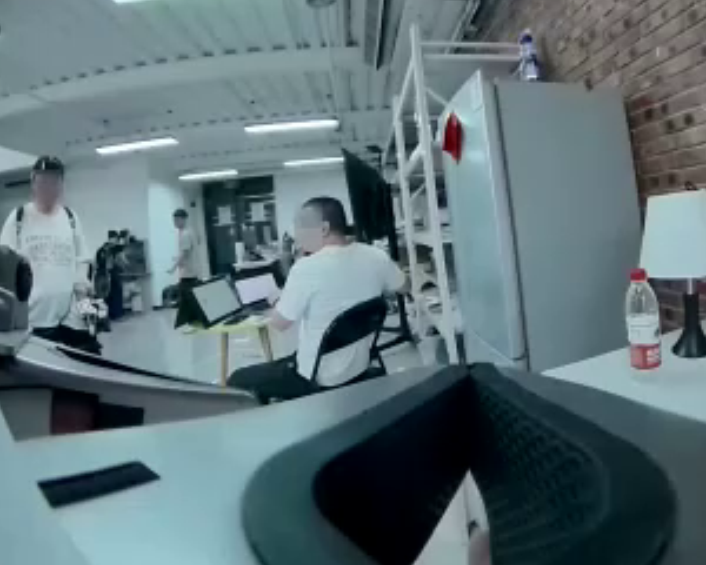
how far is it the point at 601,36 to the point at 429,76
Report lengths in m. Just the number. 0.911
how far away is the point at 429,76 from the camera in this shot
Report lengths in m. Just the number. 1.600
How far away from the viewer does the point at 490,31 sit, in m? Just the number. 1.819
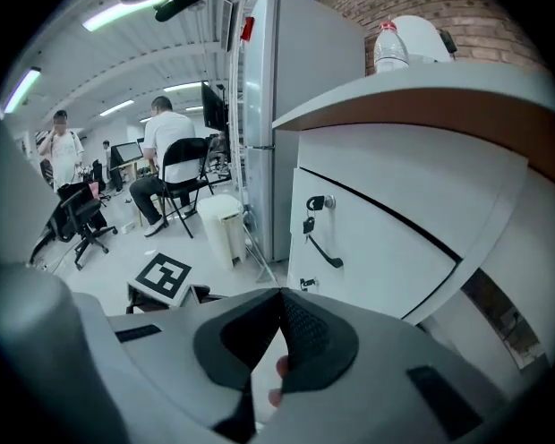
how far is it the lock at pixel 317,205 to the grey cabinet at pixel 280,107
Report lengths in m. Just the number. 0.469
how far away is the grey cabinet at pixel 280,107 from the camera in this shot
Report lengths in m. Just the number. 0.412
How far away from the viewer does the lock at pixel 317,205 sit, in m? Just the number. 0.171
